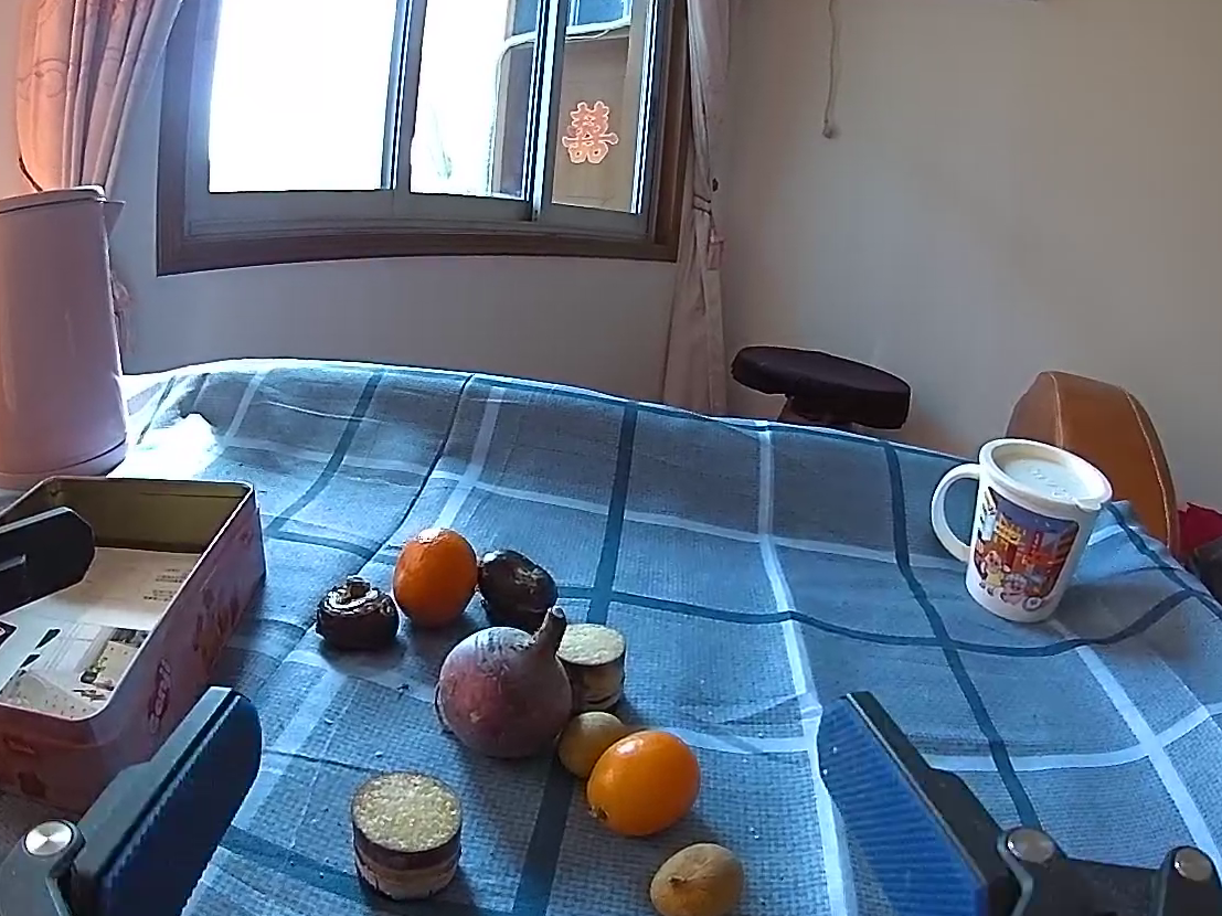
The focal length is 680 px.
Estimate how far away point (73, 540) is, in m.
0.135
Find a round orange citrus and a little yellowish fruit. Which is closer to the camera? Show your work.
Round orange citrus: at (643, 780), depth: about 21.0 cm
Little yellowish fruit: at (591, 742), depth: about 23.6 cm
Depths: 21.0 < 23.6
Answer: round orange citrus
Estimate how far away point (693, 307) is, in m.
2.390
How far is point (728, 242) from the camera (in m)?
2.488
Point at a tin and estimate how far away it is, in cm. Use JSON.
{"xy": [166, 679], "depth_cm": 22.6}
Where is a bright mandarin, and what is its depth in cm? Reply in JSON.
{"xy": [436, 577], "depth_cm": 31.4}
